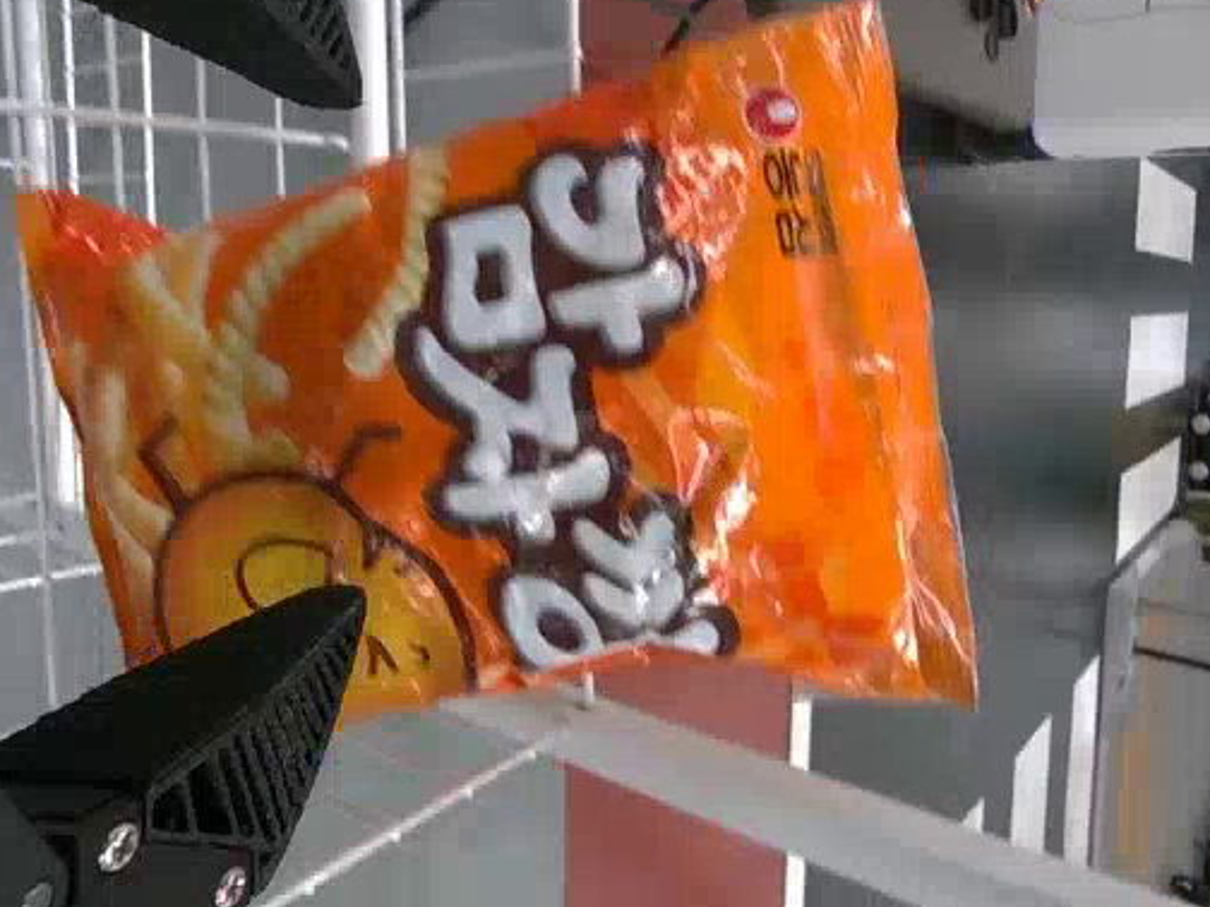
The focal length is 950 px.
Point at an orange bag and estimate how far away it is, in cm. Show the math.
Position in the image: (752, 423)
Endpoints: (84, 485), (932, 350)
Size in pixels = sqrt((932 - 84)**2 + (485 - 350)**2) = 859 px
Actual size ~ 20.8 cm
Depth = focal length * actual size / size in pixels = 950 * 20.8 / 859 = 23.0 cm
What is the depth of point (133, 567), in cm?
22.5
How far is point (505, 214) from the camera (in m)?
0.217
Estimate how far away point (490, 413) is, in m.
0.212
